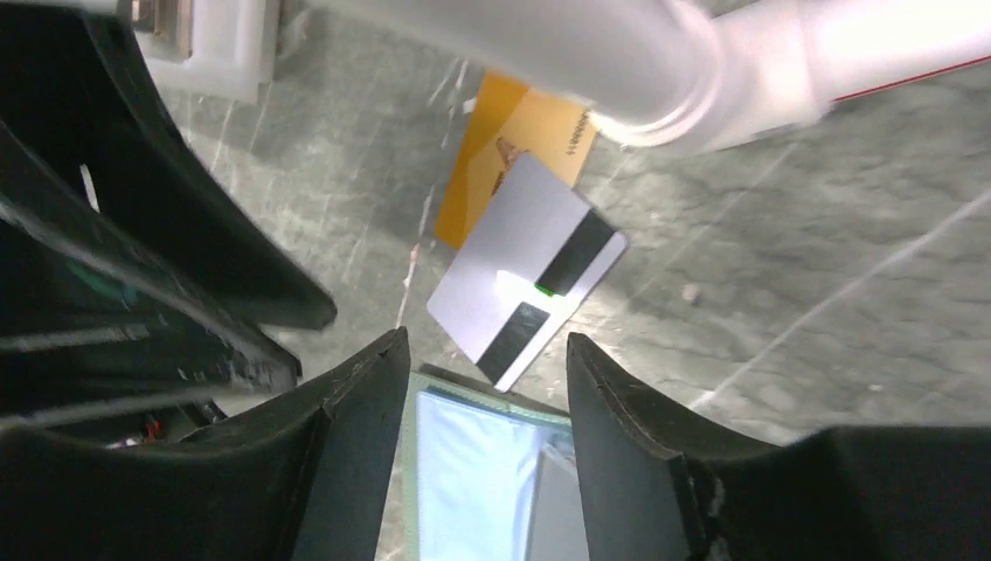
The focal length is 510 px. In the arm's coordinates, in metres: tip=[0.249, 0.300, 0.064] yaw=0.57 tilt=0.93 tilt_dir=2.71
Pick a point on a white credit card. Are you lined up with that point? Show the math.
White credit card: at (541, 248)
Where the gripper would land, going straight down: (571, 312)
Gap right in the image ~ -0.013 m
Gap up in the image ~ 0.024 m
Image right, in the arm's axes = (cos(yaw), sin(yaw)) = (cos(0.57), sin(0.57)) = (0.842, 0.540)
Image up, in the arm's axes = (-sin(yaw), cos(yaw)) = (-0.540, 0.842)
Move = gap right * image right + gap up * image up = -0.013 * (0.842, 0.540) + 0.024 * (-0.540, 0.842) = (-0.024, 0.013) m
Target = tip + move = (0.249, 0.300) + (-0.024, 0.013) = (0.225, 0.313) m
Distance to move = sqrt((-0.024)**2 + 0.013**2) = 0.027 m
Lined up (within 0.02 m)? 0.027 >= 0.02, so no
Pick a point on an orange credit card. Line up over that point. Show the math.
Orange credit card: at (525, 122)
Where the gripper would land, going straight down: (571, 312)
Gap right in the image ~ -0.020 m
Gap up in the image ~ 0.071 m
Image right, in the arm's axes = (cos(yaw), sin(yaw)) = (cos(0.57), sin(0.57)) = (0.842, 0.540)
Image up, in the arm's axes = (-sin(yaw), cos(yaw)) = (-0.540, 0.842)
Move = gap right * image right + gap up * image up = -0.020 * (0.842, 0.540) + 0.071 * (-0.540, 0.842) = (-0.055, 0.049) m
Target = tip + move = (0.249, 0.300) + (-0.055, 0.049) = (0.194, 0.349) m
Distance to move = sqrt((-0.055)**2 + 0.049**2) = 0.074 m
Lined up already (within 0.02 m)? 0.074 >= 0.02, so no
